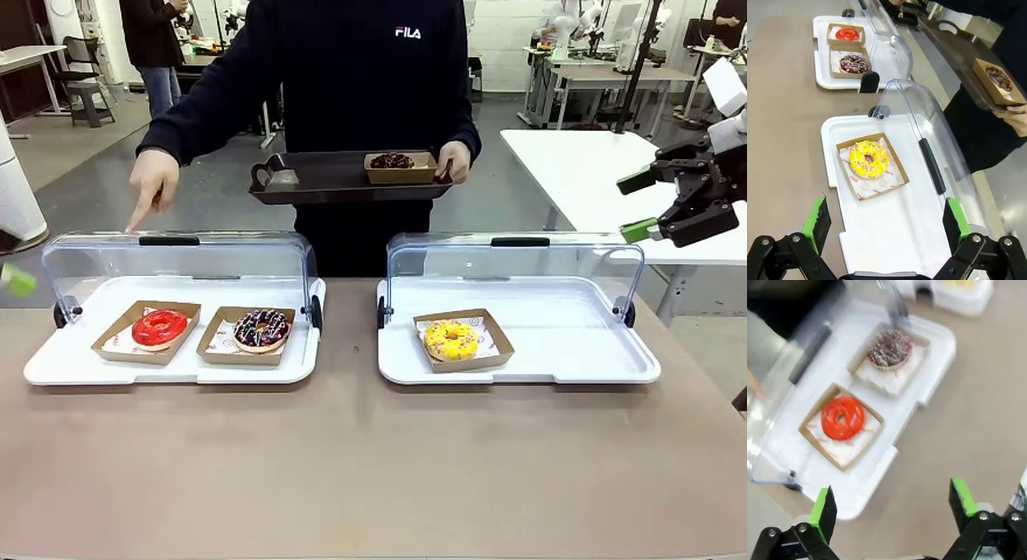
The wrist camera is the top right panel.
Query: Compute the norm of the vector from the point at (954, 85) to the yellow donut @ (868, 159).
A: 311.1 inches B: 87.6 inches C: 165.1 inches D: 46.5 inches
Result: B
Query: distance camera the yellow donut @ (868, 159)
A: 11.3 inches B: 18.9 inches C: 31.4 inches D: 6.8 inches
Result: B
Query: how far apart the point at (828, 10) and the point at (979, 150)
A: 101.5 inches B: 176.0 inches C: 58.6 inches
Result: A
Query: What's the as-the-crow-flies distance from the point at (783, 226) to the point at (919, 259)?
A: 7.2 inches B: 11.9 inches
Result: B
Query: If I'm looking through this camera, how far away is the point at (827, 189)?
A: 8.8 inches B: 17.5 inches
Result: B
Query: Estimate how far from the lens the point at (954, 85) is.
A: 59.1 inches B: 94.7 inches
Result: B
